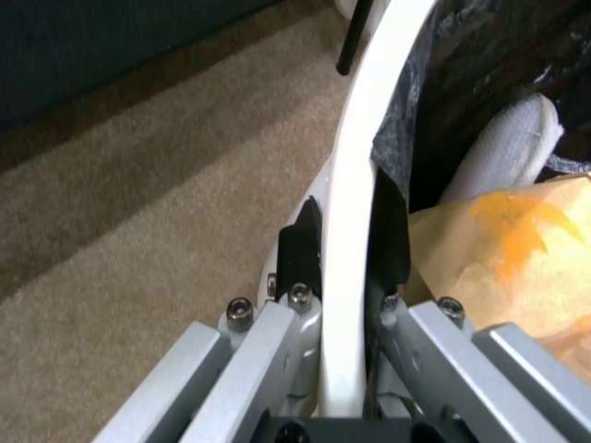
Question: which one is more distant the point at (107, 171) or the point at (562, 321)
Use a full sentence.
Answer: Seen from the camera, of the point at (107, 171) and the point at (562, 321) the further one is the point at (107, 171).

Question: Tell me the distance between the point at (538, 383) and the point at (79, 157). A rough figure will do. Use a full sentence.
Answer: The real-world distance between the point at (538, 383) and the point at (79, 157) is approximately 514 mm.

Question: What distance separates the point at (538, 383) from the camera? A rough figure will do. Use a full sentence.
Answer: From the lens, the point at (538, 383) is about 69 mm away.

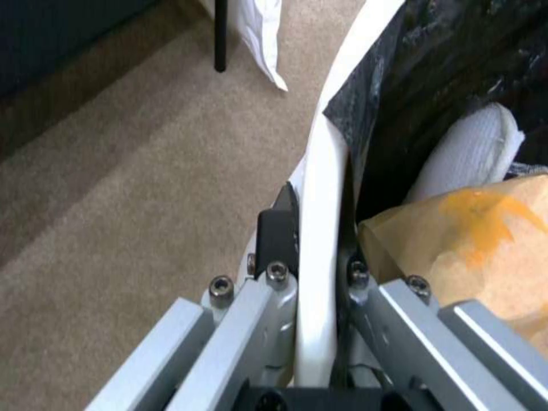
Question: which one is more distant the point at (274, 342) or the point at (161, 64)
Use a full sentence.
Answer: Seen from the camera, of the point at (274, 342) and the point at (161, 64) the further one is the point at (161, 64).

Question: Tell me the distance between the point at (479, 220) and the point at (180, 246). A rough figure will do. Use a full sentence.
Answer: The real-world distance between the point at (479, 220) and the point at (180, 246) is approximately 422 mm.

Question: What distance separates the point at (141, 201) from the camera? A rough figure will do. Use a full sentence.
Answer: From the lens, the point at (141, 201) is about 484 mm away.

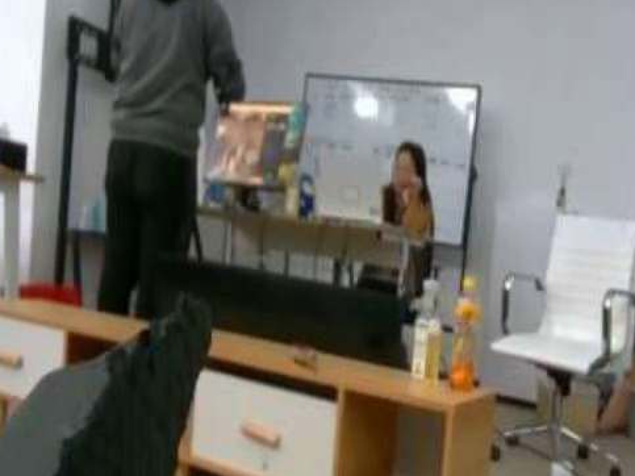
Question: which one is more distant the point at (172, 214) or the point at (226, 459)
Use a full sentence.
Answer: Seen from the camera, of the point at (172, 214) and the point at (226, 459) the further one is the point at (172, 214).

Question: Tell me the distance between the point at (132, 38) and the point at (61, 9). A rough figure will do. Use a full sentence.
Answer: The real-world distance between the point at (132, 38) and the point at (61, 9) is approximately 1411 mm.

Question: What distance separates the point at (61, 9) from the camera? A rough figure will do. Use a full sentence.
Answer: From the lens, the point at (61, 9) is about 4039 mm away.

